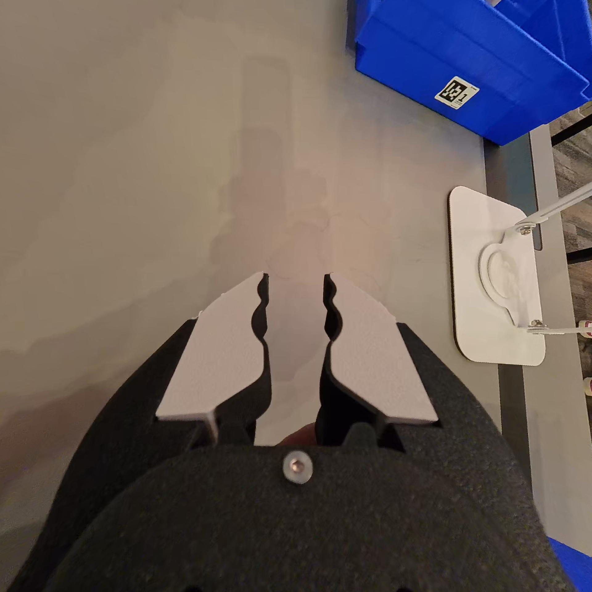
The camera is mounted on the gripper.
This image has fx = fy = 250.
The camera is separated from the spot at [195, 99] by 22.4 cm.
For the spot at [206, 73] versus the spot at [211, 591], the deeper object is the spot at [206, 73].
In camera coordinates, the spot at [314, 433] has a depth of 21.0 cm.
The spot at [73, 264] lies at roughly 17.3 cm from the camera.
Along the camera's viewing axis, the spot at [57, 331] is 16.4 cm out.
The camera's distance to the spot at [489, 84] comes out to 29.4 cm.
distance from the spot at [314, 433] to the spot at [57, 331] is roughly 20.2 cm
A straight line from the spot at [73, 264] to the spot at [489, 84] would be 46.3 cm long.
